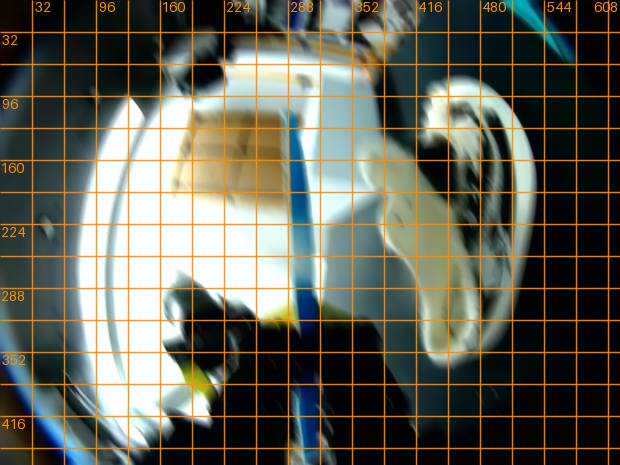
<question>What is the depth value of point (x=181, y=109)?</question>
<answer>The photo places point (x=181, y=109) at a depth of 148 cm.</answer>
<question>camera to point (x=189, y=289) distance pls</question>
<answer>Seen from the camera, point (x=189, y=289) lies at a depth of 27 cm.</answer>
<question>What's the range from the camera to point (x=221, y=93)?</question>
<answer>The depth of point (x=221, y=93) is 157 cm.</answer>
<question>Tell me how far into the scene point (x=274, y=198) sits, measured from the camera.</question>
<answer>Point (x=274, y=198) is at a depth of 143 cm.</answer>
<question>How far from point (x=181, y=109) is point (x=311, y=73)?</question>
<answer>Point (x=311, y=73) and point (x=181, y=109) sit about 137 cm from each other.</answer>
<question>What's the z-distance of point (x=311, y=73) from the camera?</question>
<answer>Point (x=311, y=73) lies at roughly 168 cm from the camera.</answer>
